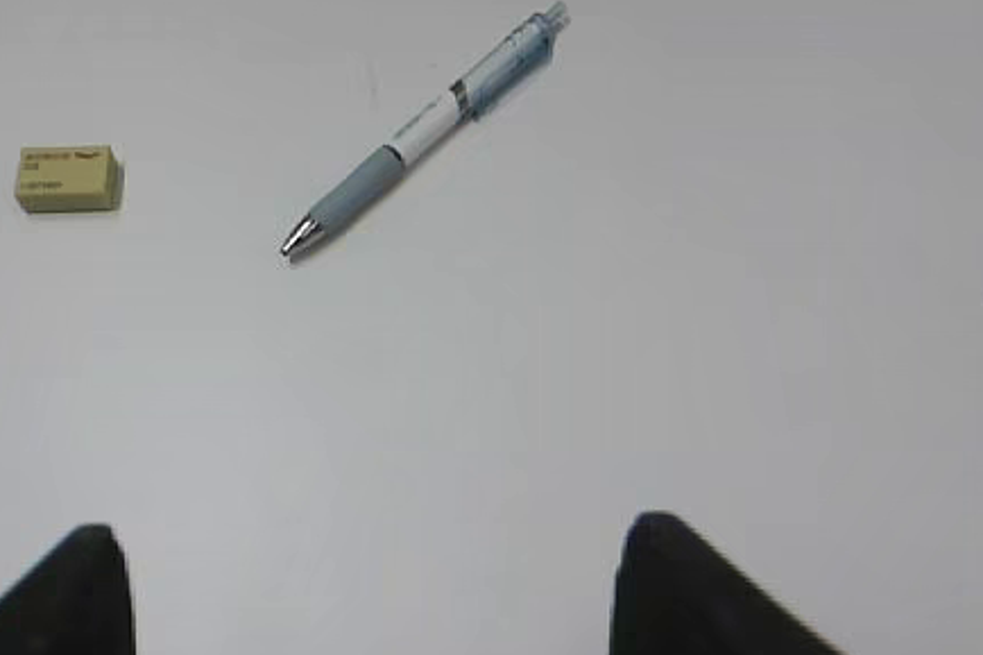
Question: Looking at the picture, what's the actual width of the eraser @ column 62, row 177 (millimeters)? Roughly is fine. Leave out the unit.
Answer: 22

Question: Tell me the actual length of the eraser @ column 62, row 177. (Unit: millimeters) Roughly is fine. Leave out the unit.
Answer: 35

